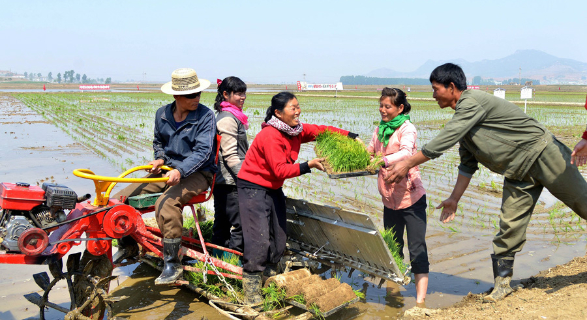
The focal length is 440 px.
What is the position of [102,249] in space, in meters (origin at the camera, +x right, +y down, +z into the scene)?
(-1.53, 0.72, 3.52)

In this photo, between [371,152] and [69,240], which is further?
[371,152]

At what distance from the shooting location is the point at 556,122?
1683 cm

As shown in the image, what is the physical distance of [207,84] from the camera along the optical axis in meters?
3.92

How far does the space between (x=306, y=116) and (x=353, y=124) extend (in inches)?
162

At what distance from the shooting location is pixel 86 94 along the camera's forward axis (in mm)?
47500

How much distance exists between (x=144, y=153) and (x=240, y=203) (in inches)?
342

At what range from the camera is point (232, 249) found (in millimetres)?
4160

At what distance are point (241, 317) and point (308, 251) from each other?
98 cm

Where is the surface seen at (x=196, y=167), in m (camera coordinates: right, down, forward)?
(-0.80, 0.06, 3.62)

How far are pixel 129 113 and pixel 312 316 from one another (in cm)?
2212

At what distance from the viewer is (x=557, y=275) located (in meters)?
4.08

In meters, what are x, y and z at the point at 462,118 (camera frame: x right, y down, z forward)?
(1.28, -0.31, 3.32)

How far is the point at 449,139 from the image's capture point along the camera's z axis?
3.31 meters

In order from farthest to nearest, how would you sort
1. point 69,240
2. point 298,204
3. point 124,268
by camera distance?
point 124,268, point 298,204, point 69,240

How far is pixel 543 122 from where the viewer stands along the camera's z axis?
1712cm

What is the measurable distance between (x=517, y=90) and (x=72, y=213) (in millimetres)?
65586

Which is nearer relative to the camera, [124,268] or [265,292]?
[265,292]

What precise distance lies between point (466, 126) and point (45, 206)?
330cm

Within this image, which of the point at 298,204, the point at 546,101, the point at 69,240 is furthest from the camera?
the point at 546,101

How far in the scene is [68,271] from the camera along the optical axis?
3.63 metres

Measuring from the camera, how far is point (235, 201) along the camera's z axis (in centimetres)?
434
